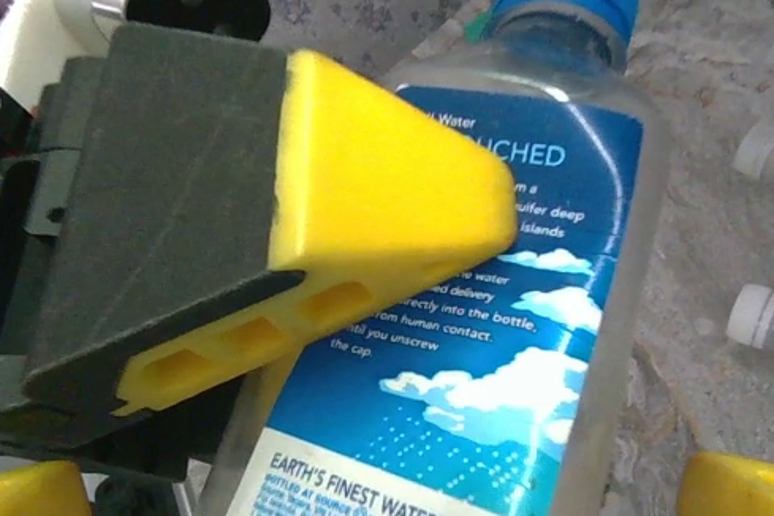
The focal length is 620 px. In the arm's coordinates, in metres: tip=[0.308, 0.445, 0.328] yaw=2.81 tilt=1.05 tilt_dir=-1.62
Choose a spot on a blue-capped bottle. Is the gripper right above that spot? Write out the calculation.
Blue-capped bottle: at (502, 350)
Spot straight below the gripper: (384, 487)
Offset right in the picture ≈ 0.022 m
Offset up in the picture ≈ 0.015 m
Picture right, in the arm's axes = (cos(yaw), sin(yaw)) = (cos(2.81), sin(2.81)) = (-0.946, 0.326)
Picture up, in the arm's axes = (-sin(yaw), cos(yaw)) = (-0.326, -0.946)
Move = offset right × picture right + offset up × picture up = 0.022 × (-0.946, 0.326) + 0.015 × (-0.326, -0.946) = (-0.026, -0.007) m
Target = tip + move = (0.308, 0.445) + (-0.026, -0.007) = (0.282, 0.438) m
Length of the move = √((-0.026)² + (-0.007)²) = 0.027 m
Lined up (within 0.02 m)? 0.027 ≥ 0.02, so no
